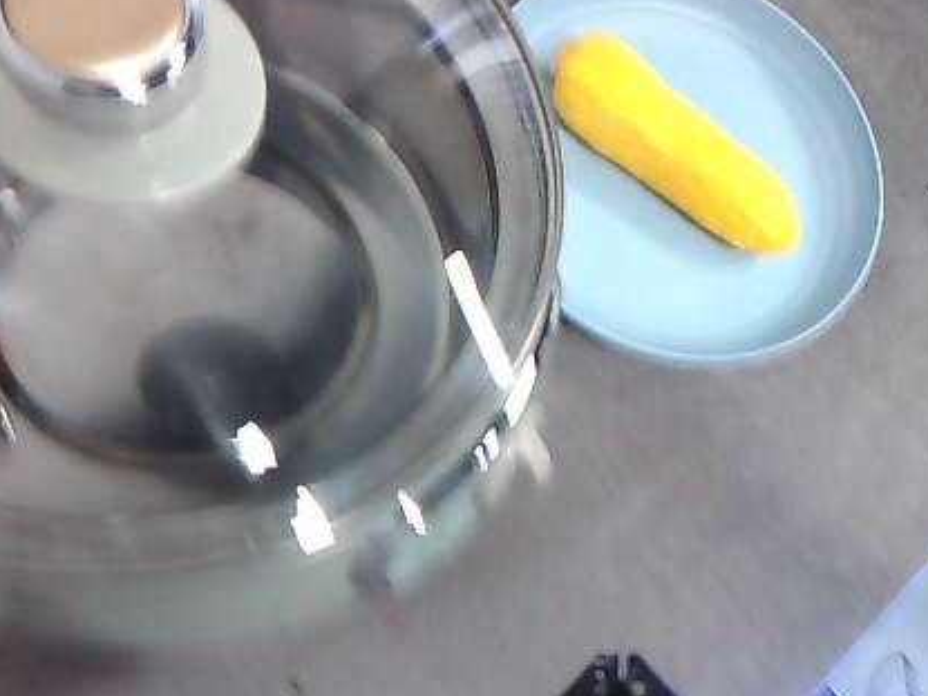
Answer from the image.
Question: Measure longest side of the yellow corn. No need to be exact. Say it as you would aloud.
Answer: Fourteen centimetres

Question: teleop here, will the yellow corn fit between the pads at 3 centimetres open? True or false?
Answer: False

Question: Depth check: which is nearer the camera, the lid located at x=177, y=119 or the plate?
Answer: The lid

